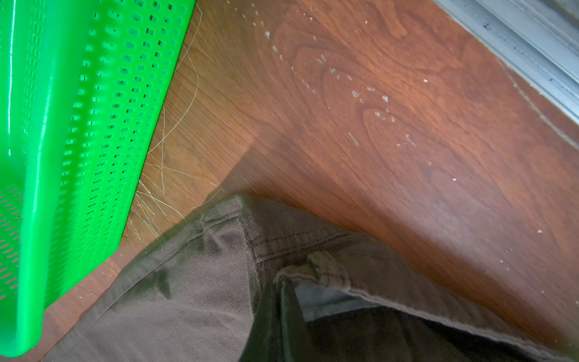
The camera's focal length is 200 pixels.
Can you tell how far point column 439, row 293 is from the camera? The depth is 14.1 cm.
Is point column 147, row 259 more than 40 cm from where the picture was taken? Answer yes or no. no
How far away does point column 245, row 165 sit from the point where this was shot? Somewhere near 17.7 cm.
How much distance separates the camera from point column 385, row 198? I'd say 14.8 cm.
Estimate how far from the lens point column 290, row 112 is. Its depth is about 15.6 cm.
